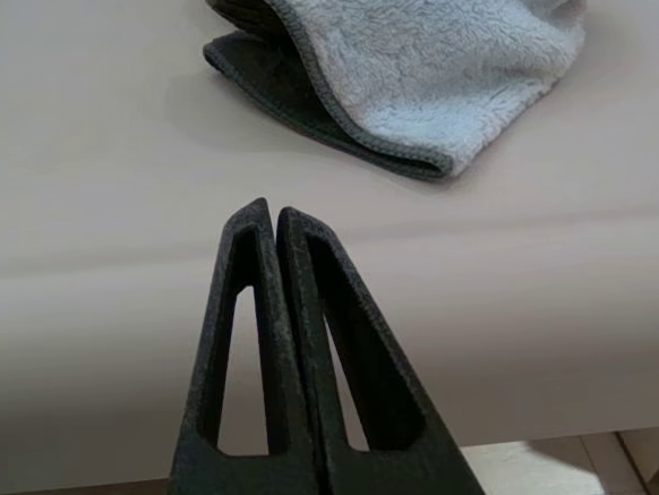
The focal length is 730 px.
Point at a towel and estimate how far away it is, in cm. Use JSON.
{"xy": [409, 23], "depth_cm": 24.2}
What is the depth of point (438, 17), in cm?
24.3
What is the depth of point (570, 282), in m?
0.210
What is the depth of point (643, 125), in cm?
26.1
